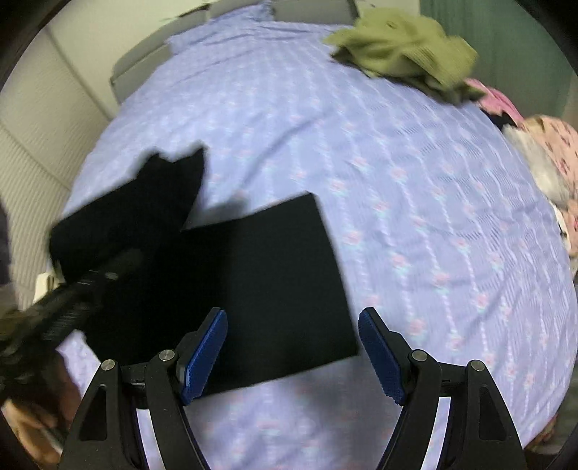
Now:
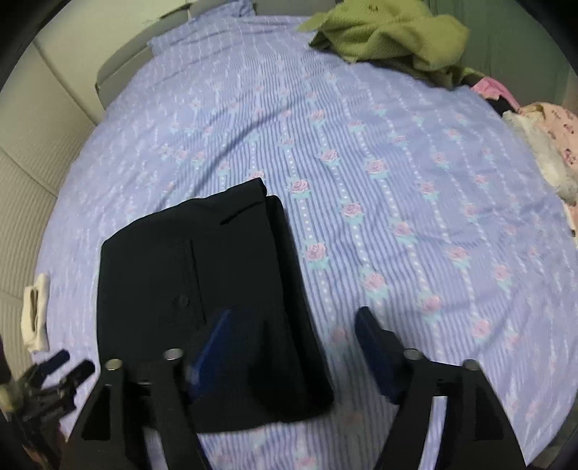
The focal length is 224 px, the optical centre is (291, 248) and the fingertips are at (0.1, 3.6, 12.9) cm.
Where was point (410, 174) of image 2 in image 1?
[424, 180]
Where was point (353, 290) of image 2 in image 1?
[382, 266]
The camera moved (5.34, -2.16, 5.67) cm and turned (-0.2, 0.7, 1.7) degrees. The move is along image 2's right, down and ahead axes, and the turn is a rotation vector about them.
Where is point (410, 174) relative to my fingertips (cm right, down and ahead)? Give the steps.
Same point in image 1: (424, 180)
Lens distortion: too large to triangulate
Depth ≈ 23.7 cm
Right of the camera ≈ 14.7 cm
Down from the camera ≈ -9.0 cm
From the fingertips = (right, down, depth) - fingertips = (14.7, -9.0, 23.7) - (0.1, 3.6, 12.9) = (14.6, -12.6, 10.8) cm
If I closed now, would that point be between the fingertips? no
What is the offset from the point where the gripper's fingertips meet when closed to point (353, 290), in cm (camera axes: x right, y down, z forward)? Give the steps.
Same point in image 1: (382, 266)
Lens distortion: small
Corrected for the turn = (382, 266) rotated by (0.2, -0.7, -1.7) degrees = (379, 262)
Shift in y = 262 - 290 = -28 px
Pixels from centre = 262 - 248 = 14 px
Depth = (focal length * move down - pixels from centre * move ahead) / shift = (224 * (-2.16) - 14 * 5.67) / (-28) = (-483.84 - 79.38) / (-28) = -563.22 / (-28) = 20.1 cm
Right of the camera ≈ 5.7 cm
Down from the camera ≈ 3.9 cm
From the fingertips = (right, down, depth) - fingertips = (5.7, 3.9, 20.1) - (0.1, 3.6, 12.9) = (5.6, 0.3, 7.2) cm
If I closed now, would that point be between the fingertips? no
